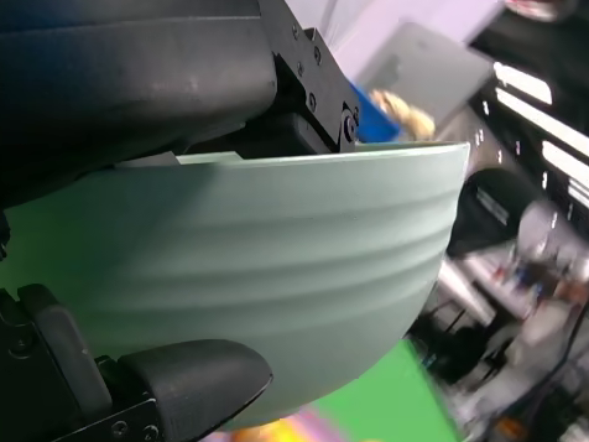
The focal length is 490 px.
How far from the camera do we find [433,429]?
64.2 cm

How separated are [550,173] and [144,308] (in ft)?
18.21

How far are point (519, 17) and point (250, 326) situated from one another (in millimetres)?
4912

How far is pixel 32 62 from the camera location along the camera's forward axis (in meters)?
0.05

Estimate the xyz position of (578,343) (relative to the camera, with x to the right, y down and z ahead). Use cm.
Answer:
(136.1, 58.8, 230.0)

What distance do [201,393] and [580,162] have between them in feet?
18.24

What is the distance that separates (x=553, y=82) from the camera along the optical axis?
14.978 feet

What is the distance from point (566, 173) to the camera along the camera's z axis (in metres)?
4.85

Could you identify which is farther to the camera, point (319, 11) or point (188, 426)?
point (319, 11)

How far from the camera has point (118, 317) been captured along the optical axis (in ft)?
0.29

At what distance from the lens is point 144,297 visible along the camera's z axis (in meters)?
0.09

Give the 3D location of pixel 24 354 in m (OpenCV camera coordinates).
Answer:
(-0.036, 0.018, 0.062)

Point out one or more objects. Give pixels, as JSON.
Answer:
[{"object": "bowl", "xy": [292, 265]}]

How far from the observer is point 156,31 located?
0.200 feet

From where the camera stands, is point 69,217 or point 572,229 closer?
point 69,217

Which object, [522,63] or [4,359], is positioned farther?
[522,63]

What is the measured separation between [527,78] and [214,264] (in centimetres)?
537.4

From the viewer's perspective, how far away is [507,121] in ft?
16.85
